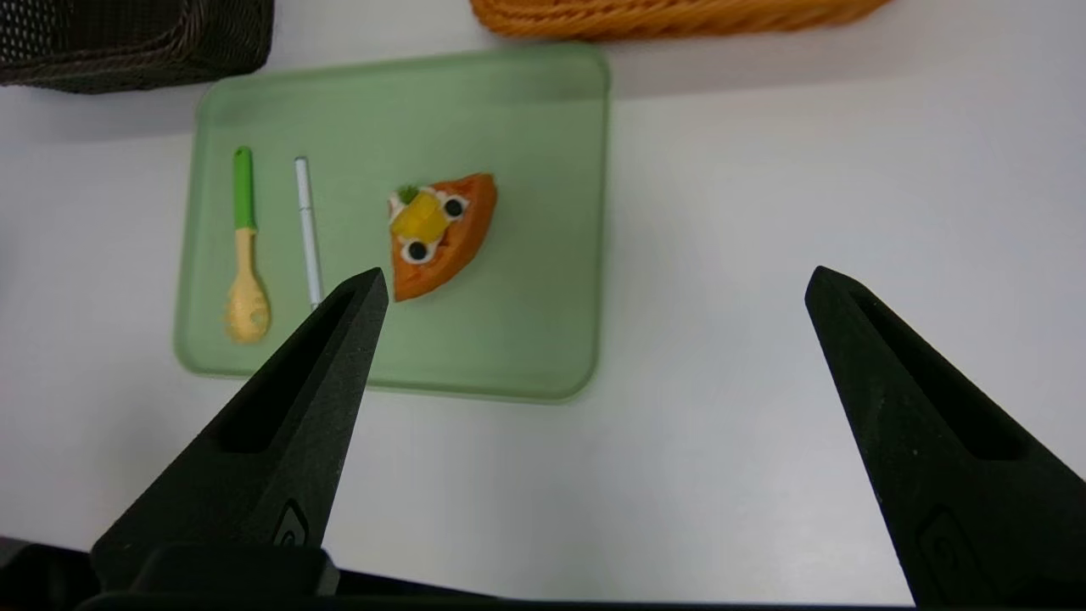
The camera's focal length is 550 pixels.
Would the food at (x=439, y=213) make it through a 0.15 m-wide passage? (Y/N) Y
Which is closest to the camera between the food at (x=439, y=213) and the tray at (x=394, y=124)? the food
